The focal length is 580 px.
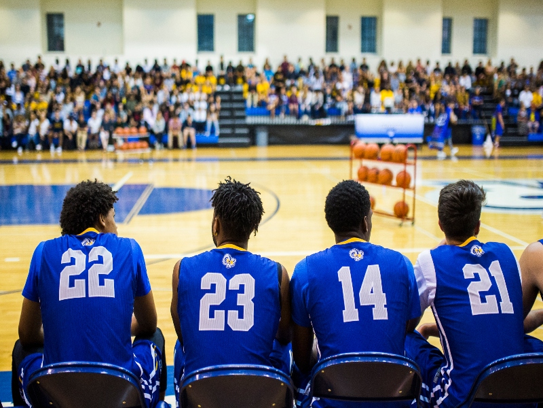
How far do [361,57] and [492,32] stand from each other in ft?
22.2

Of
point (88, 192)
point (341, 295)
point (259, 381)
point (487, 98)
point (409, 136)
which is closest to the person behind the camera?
point (259, 381)

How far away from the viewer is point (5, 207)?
975 cm

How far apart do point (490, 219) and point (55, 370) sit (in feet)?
25.2

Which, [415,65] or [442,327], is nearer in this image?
[442,327]

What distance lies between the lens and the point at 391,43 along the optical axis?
89.9ft

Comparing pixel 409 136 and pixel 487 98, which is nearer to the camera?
pixel 409 136

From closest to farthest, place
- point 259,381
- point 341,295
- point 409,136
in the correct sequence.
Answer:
point 259,381
point 341,295
point 409,136

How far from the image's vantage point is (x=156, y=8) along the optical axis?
26172 mm

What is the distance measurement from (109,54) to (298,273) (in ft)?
86.1

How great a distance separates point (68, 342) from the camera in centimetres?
243

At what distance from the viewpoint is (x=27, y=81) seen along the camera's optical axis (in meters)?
22.1

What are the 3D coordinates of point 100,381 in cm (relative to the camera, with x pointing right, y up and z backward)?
(-62, -64, -210)

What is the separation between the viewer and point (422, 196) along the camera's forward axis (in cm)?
1057

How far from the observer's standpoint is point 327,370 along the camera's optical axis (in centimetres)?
216

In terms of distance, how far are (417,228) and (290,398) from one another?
20.9 feet

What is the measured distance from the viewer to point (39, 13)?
2567cm

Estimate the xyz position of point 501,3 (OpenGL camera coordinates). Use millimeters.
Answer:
(11057, 9652, -27969)

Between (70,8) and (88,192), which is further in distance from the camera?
(70,8)

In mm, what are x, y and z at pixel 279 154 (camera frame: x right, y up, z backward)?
(270, 1566, -18500)

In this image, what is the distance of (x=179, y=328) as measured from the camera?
2.70m

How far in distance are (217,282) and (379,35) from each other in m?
27.2

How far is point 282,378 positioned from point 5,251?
5.87m
